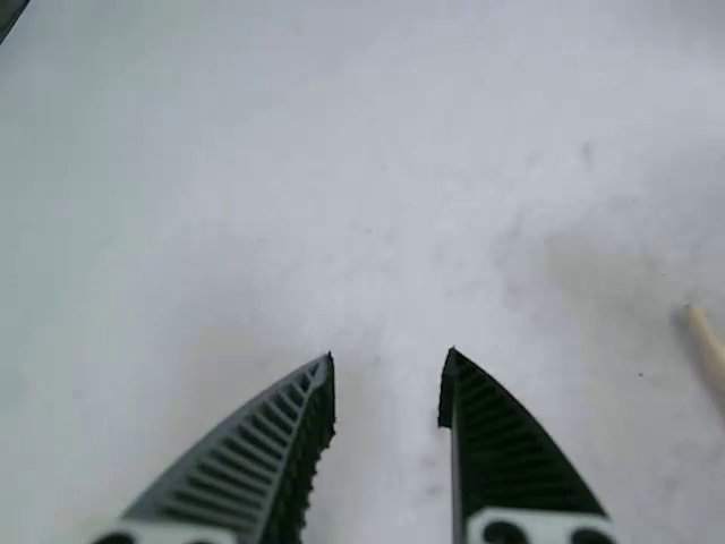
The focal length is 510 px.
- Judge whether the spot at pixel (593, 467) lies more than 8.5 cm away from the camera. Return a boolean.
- True
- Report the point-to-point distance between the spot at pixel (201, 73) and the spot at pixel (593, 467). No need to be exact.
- Approximately 28 cm
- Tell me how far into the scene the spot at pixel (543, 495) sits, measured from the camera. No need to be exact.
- Approximately 8 cm
